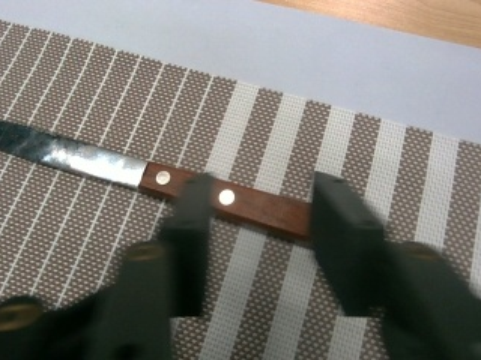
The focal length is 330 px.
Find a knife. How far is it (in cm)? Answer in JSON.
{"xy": [245, 206], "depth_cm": 12.8}
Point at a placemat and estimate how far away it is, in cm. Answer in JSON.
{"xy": [26, 228], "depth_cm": 13.9}
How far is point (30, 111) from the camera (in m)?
0.156
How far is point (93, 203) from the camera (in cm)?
14.1
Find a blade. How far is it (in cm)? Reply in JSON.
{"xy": [47, 149], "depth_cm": 14.8}
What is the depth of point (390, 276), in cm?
6.7
